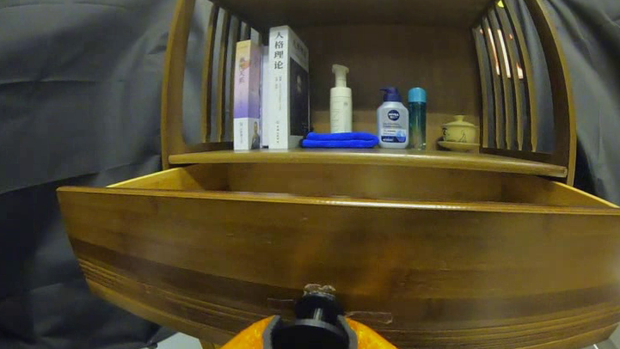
- point 313,104 distance from lens: 0.662 m
- point 123,43 to point 451,217 dist: 1.171 m
- closer: point 123,43 or point 362,57: Point 362,57
- greater camera distance (point 462,233, point 233,15): Point 233,15
- distance from point 462,233 to point 313,104: 0.577 m
- measured distance point 233,15 to point 362,57: 0.324 m
